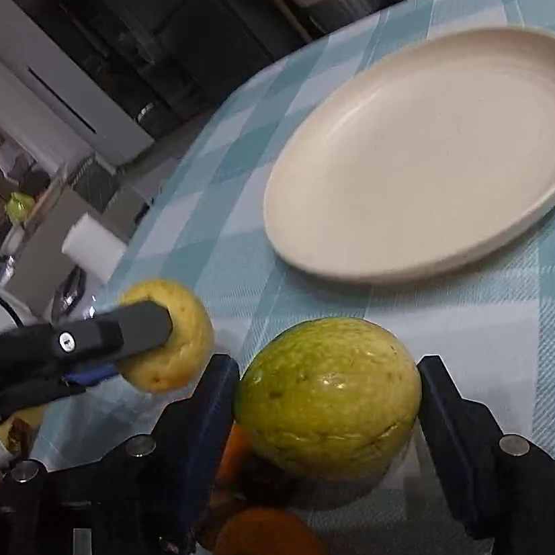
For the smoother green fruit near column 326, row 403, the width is 1.9 in.
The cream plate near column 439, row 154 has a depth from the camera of 8.3 in.
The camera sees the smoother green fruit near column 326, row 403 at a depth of 3.8 in.
